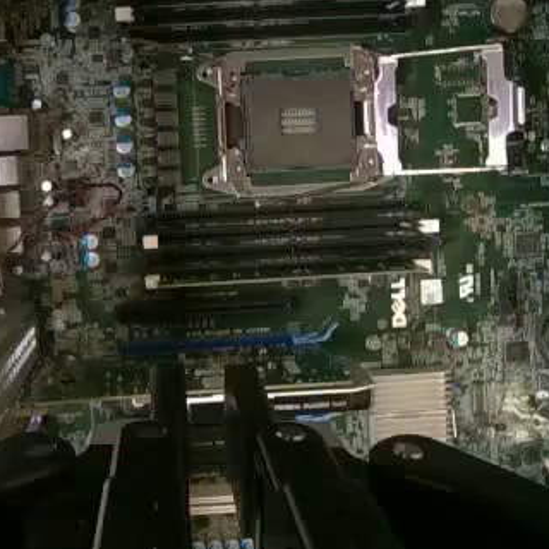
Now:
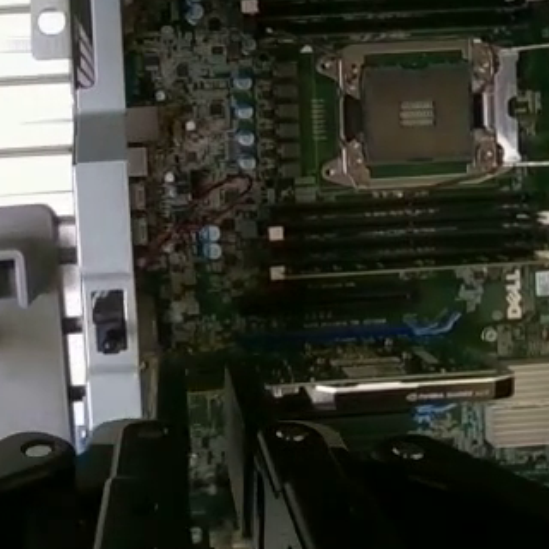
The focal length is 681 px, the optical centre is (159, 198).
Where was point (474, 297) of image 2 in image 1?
[358, 306]
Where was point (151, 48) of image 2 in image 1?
[31, 56]
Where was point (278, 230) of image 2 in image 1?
[153, 239]
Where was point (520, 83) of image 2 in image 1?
[402, 90]
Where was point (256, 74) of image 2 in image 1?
[136, 82]
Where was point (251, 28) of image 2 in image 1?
[127, 36]
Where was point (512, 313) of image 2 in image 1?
[397, 321]
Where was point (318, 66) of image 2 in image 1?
[198, 73]
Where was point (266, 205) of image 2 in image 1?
[146, 213]
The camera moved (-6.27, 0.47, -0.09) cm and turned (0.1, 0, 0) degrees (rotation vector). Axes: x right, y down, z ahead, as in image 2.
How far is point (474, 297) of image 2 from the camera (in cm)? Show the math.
In image 1: (358, 306)
Lens distortion: small
Corrected for the turn = (358, 306) rotated by (-0.1, 0, 0) degrees = (358, 307)
Disparity in x = 358 − 474 = -116 px
Pixels from centre = 358 − 159 = 199 px
Depth = (focal length × move right − pixels from centre × move ahead) / disparity = (681 × (-6.27) − 199 × (-0.09)) / (-116) = (-4269.87 − (-17.91)) / (-116) = -4251.96 / (-116) = 36.7 cm
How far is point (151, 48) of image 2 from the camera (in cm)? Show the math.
In image 1: (31, 56)
Lens distortion: small
Corrected for the turn = (31, 56) rotated by (-0.1, 0, 0) degrees = (31, 57)
Disparity in x = 31 − 151 = -120 px
Pixels from centre = 31 − 159 = -128 px
Depth = (focal length × move right − pixels from centre × move ahead) / disparity = (681 × (-6.27) − (-128) × (-0.09)) / (-120) = (-4269.87 − 11.52) / (-120) = -4281.39 / (-120) = 35.7 cm
